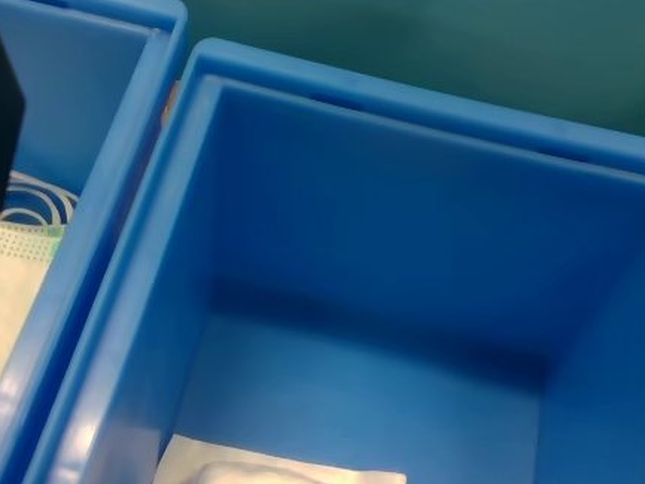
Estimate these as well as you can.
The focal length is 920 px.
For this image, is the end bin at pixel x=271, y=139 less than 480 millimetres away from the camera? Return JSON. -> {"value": true}
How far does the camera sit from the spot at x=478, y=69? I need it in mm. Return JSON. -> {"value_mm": 366}
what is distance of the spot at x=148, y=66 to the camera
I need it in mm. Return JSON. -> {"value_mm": 258}
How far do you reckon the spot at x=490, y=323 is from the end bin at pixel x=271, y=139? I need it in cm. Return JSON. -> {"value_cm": 12.4}
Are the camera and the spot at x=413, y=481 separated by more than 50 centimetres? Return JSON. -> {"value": false}
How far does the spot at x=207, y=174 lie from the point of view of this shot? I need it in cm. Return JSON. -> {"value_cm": 27.1}
